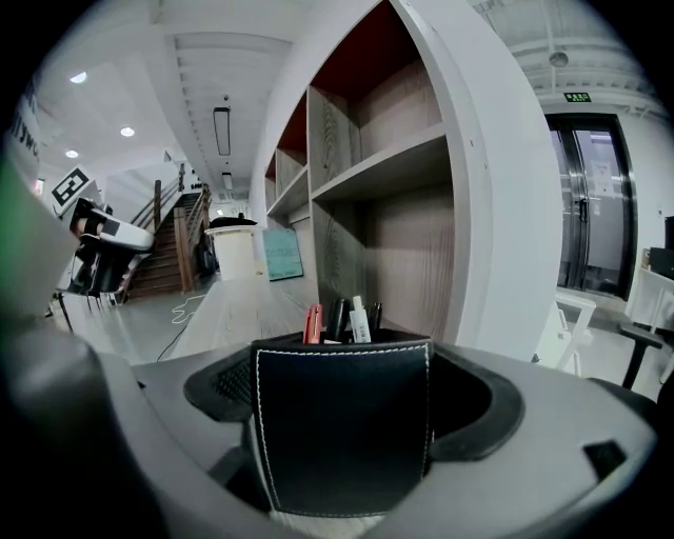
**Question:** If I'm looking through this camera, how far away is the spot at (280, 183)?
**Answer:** approximately 50.6 centimetres

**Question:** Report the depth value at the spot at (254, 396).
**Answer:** approximately 7.3 centimetres

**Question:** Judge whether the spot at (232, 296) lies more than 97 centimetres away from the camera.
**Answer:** no

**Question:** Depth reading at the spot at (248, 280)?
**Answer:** approximately 74.3 centimetres

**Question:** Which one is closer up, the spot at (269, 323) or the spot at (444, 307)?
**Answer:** the spot at (444, 307)

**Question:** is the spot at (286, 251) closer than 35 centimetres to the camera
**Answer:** no

